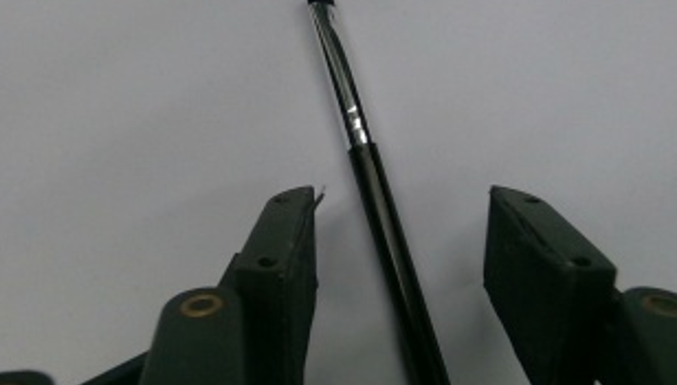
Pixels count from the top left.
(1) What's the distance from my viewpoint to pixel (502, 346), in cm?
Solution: Depth: 11.0 centimeters.
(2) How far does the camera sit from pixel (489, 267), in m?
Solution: It's 0.101 meters away.
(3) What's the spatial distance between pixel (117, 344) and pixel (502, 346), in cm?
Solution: 9.1 centimeters or so.
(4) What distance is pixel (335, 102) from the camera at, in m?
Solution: Approximately 0.126 meters.
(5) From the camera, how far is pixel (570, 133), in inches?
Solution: Approximately 4.7 inches.
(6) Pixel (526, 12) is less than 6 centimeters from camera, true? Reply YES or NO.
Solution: NO.
